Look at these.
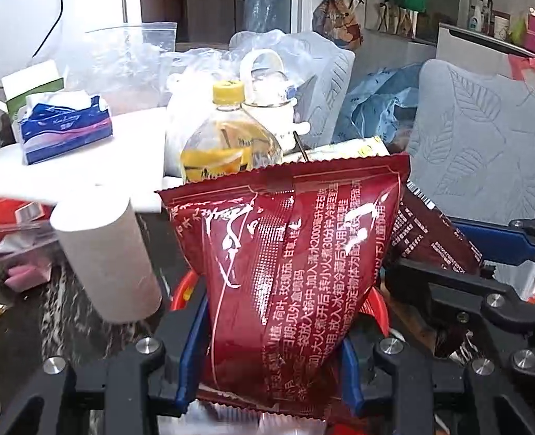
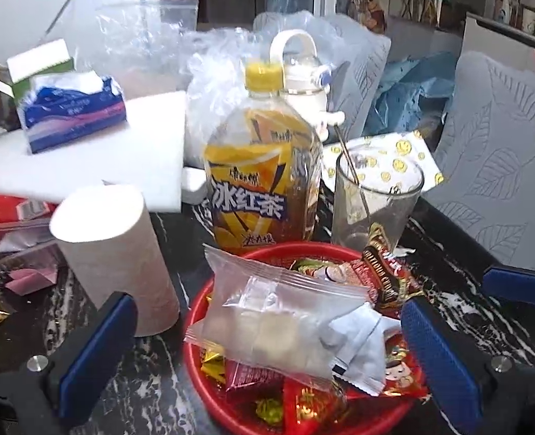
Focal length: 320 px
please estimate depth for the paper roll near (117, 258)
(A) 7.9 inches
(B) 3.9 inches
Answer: (A)
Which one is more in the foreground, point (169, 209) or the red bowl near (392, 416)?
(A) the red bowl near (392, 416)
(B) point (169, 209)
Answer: (A)
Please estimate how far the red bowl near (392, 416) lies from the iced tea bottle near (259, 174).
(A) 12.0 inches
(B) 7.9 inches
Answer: (B)
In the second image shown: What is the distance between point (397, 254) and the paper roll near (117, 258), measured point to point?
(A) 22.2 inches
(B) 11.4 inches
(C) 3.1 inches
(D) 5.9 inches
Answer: (B)
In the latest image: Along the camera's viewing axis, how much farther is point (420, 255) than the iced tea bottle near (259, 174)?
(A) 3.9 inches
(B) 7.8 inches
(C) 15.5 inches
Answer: (A)
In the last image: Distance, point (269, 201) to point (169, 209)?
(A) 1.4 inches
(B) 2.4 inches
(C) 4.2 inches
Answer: (C)
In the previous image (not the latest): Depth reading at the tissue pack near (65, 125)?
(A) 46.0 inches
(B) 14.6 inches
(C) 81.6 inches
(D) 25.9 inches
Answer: (B)
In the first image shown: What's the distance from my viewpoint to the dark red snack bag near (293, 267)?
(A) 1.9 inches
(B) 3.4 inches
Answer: (B)
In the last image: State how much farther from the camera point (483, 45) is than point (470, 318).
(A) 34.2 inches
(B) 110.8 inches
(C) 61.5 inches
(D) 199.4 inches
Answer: (A)
